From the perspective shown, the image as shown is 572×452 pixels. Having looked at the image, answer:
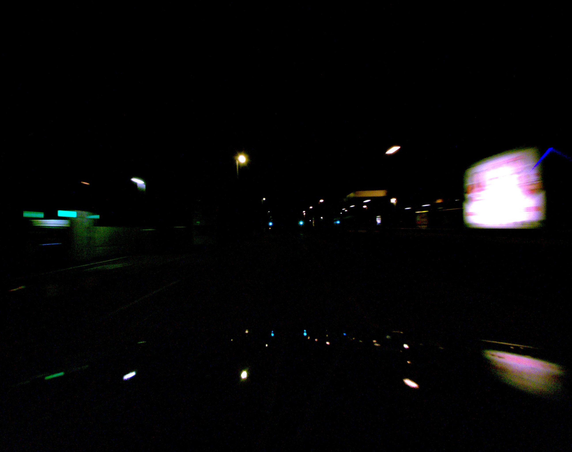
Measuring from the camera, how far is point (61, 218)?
799cm

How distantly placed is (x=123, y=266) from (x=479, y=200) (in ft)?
40.6

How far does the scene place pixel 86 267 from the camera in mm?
8326

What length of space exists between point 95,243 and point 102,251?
0.50 m

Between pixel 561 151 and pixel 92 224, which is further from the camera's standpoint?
pixel 561 151

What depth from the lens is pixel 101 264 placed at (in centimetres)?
887

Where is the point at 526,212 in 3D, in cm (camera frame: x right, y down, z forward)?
(476, -31, 400)

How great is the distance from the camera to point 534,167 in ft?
12.7

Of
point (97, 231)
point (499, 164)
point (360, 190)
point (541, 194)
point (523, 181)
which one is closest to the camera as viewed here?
point (541, 194)

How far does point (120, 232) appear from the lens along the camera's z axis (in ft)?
37.2

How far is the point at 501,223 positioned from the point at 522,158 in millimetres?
1356

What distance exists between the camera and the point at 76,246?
835cm

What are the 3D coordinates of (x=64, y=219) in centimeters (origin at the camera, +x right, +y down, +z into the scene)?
(-888, -35, 799)

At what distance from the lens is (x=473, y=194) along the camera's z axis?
5.04 metres

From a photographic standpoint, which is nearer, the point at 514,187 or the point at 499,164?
the point at 514,187

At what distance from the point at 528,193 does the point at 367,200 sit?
11500mm

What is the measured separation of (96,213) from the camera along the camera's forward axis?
22.6m

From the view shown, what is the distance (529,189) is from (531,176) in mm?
243

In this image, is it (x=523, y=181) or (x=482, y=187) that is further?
(x=482, y=187)

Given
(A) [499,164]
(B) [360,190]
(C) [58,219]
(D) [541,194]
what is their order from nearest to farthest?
1. (D) [541,194]
2. (A) [499,164]
3. (C) [58,219]
4. (B) [360,190]

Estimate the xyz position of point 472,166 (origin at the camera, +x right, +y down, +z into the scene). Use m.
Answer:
(4.64, -1.54, 5.02)

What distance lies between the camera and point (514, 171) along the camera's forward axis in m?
4.16

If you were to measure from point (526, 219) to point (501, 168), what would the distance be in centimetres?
119
